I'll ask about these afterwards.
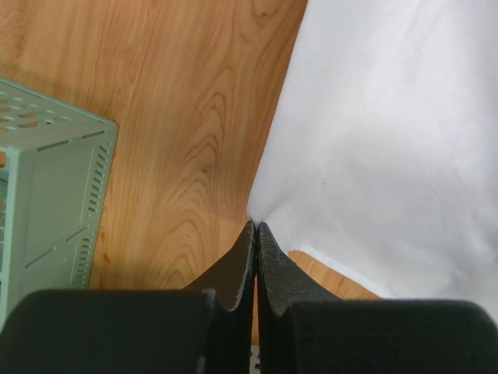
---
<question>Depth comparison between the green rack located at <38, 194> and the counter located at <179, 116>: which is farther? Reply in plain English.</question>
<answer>Of the pair the green rack located at <38, 194> and the counter located at <179, 116>, the one farther out is the counter.</answer>
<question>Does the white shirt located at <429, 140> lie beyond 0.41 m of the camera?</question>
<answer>No</answer>
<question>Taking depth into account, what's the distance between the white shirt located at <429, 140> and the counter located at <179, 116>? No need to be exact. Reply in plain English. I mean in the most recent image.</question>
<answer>The white shirt located at <429, 140> and the counter located at <179, 116> are 0.17 m apart.</answer>
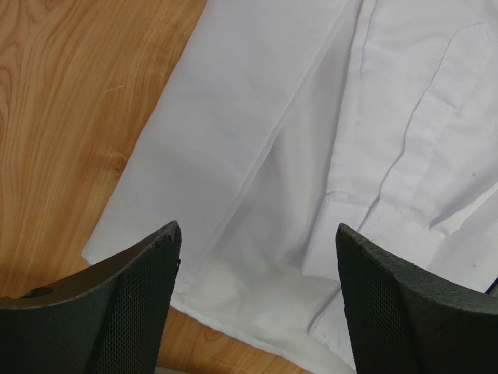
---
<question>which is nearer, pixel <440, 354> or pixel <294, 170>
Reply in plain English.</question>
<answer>Measured from the camera, the closer of pixel <440, 354> and pixel <294, 170> is pixel <440, 354>.</answer>
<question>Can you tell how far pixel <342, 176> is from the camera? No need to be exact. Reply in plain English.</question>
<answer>Judging by eye, pixel <342, 176> is 0.23 m from the camera.</answer>
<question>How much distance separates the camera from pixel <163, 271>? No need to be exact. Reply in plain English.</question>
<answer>The image puts pixel <163, 271> at a depth of 0.12 m.</answer>
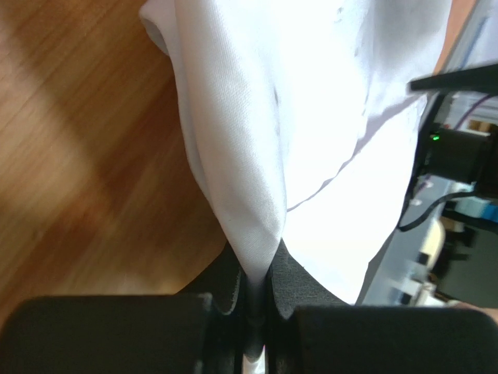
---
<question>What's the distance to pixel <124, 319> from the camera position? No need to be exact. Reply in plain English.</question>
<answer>Along the camera's viewing axis, pixel <124, 319> is 0.03 m out.</answer>
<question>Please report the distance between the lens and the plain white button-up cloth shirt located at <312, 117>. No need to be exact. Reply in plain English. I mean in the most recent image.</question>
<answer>The z-distance from the camera to the plain white button-up cloth shirt located at <312, 117> is 0.17 m.</answer>
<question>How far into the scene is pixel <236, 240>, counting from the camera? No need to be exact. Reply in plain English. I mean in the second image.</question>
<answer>Measured from the camera, pixel <236, 240> is 0.25 m away.</answer>
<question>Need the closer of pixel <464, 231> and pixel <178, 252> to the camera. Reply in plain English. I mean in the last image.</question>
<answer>Depth-wise, of pixel <464, 231> and pixel <178, 252>, the nearer is pixel <178, 252>.</answer>
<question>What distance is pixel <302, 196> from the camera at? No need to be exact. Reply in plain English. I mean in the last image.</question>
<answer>Pixel <302, 196> is at a depth of 0.17 m.</answer>
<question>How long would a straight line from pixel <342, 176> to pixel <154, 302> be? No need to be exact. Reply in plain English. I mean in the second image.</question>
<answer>distance from pixel <342, 176> to pixel <154, 302> is roughly 0.16 m</answer>
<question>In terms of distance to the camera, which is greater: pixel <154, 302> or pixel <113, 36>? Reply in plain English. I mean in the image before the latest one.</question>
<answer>When pixel <154, 302> and pixel <113, 36> are compared by camera distance, the farther is pixel <113, 36>.</answer>
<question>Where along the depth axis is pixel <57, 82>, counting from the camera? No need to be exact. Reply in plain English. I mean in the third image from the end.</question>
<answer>Along the camera's viewing axis, pixel <57, 82> is 0.25 m out.</answer>
